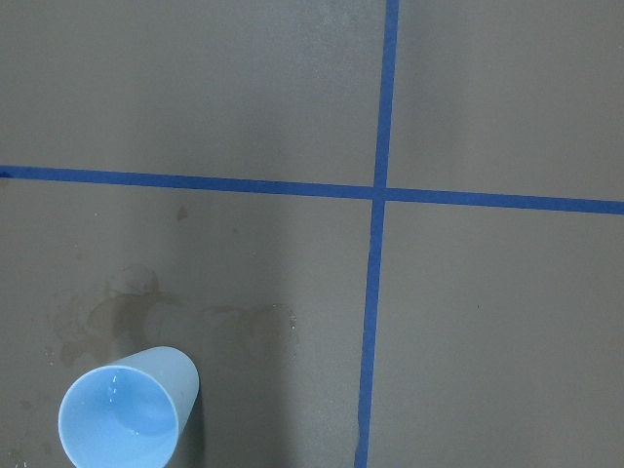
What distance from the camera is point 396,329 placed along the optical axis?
358mm

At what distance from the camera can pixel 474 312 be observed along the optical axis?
1.165 feet

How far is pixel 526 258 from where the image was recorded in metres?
0.352

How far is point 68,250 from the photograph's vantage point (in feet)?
1.199

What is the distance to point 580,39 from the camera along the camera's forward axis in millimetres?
346

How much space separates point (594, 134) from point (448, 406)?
0.792 feet

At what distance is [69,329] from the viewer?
367 millimetres

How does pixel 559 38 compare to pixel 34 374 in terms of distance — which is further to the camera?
pixel 34 374

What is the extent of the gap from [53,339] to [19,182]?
131 mm

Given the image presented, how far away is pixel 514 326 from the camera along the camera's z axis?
1.162 ft

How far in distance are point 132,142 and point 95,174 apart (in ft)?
0.129

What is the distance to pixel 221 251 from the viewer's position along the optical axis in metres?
0.361

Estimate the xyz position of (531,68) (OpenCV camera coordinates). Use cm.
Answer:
(17.0, -12.7, 34.8)

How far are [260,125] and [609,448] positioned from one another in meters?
0.378

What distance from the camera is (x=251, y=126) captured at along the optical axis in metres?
0.357

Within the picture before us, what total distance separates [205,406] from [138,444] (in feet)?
0.188

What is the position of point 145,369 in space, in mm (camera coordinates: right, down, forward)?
(-106, 87, 287)

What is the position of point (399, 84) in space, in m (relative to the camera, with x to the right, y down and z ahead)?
(0.068, -0.116, 0.352)

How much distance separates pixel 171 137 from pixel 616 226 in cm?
35.7
